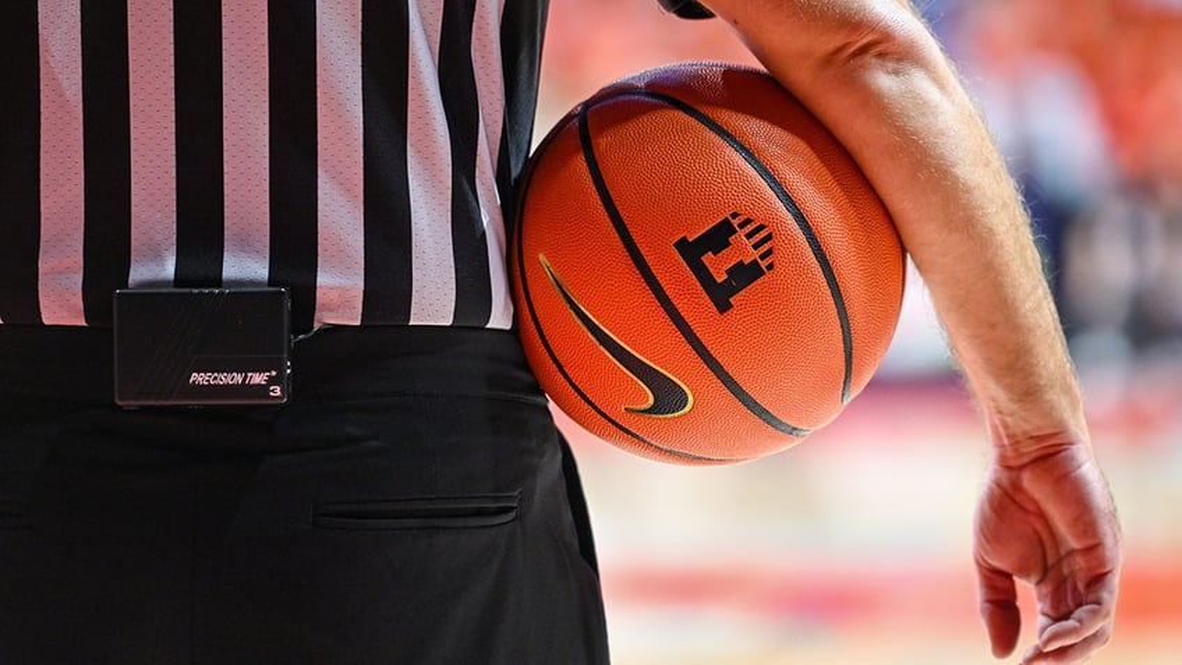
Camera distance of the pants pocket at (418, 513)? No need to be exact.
~112 centimeters

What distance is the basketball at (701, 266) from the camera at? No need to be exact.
~122 centimeters

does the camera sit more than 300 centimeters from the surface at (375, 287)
no

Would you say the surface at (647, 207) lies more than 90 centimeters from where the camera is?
yes

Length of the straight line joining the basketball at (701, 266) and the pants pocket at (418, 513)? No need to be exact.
~24 centimeters

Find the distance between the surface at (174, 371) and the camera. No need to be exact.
~110 centimeters

